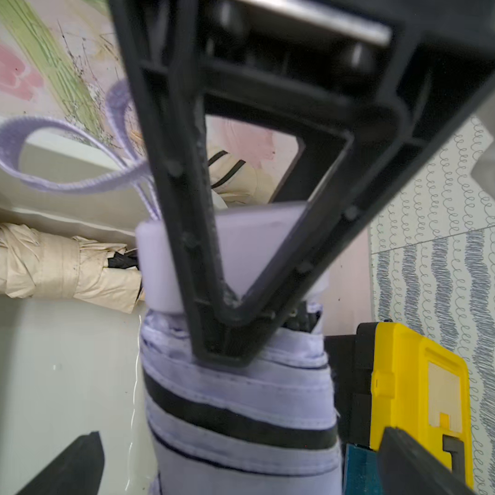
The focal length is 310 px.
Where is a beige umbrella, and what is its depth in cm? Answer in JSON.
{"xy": [48, 270], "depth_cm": 26.0}
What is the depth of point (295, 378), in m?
0.086
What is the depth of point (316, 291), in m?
0.082
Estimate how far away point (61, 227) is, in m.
0.293
